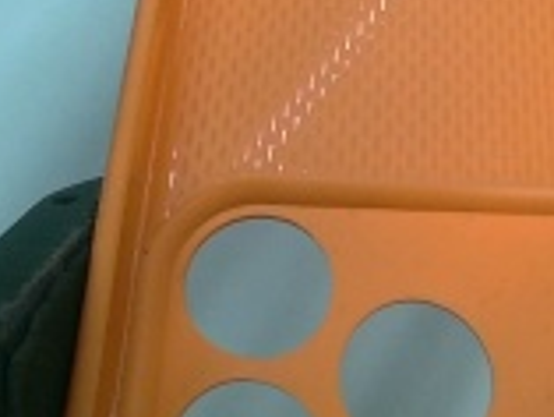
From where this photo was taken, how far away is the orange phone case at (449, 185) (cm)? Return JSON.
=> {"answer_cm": 8.7}
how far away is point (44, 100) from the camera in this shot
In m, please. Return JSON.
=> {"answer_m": 0.214}
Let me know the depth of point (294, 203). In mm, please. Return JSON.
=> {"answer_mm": 87}
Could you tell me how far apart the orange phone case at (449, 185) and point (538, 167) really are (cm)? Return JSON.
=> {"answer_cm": 1.1}
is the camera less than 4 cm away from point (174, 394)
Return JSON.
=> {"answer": false}
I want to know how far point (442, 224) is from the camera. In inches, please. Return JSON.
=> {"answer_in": 3.3}
